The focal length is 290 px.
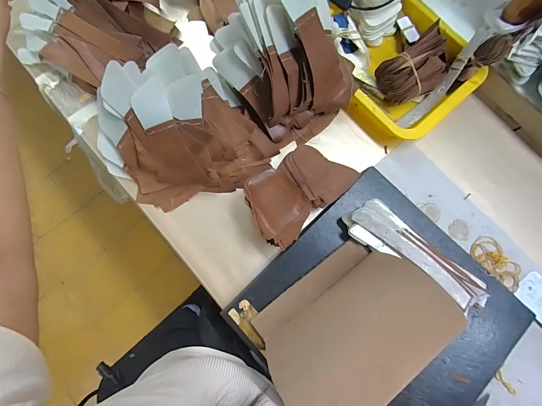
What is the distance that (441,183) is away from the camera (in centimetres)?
45.1

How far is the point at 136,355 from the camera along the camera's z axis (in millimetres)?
615

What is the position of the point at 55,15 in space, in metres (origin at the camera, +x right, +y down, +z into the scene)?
(-0.341, -0.298, 0.462)

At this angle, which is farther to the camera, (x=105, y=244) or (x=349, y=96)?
(x=105, y=244)

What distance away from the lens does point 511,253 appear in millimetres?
430

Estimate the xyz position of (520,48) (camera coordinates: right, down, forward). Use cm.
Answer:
(34.4, -21.4, 40.1)

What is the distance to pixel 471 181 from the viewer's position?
451 millimetres

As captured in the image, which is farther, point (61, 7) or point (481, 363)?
point (61, 7)

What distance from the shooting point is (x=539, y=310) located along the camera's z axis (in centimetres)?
41.5

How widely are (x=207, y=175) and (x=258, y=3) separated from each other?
0.227m

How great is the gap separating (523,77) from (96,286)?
1.421 meters

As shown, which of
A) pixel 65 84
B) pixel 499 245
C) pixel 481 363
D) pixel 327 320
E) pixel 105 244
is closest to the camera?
pixel 327 320

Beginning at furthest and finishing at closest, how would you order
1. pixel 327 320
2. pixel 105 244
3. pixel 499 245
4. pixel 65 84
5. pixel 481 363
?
pixel 105 244 > pixel 65 84 > pixel 499 245 > pixel 481 363 > pixel 327 320

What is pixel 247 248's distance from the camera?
17.00 inches

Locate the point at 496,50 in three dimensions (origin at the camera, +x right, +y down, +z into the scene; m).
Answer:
(0.310, -0.211, 0.401)

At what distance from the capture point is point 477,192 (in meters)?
0.447

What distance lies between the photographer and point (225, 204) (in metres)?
0.443

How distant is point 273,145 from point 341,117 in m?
0.120

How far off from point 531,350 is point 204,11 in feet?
2.323

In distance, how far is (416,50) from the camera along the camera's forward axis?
1.362 ft

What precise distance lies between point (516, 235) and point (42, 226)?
1598 millimetres

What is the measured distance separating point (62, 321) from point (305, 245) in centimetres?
130.4

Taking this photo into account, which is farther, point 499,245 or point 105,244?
point 105,244
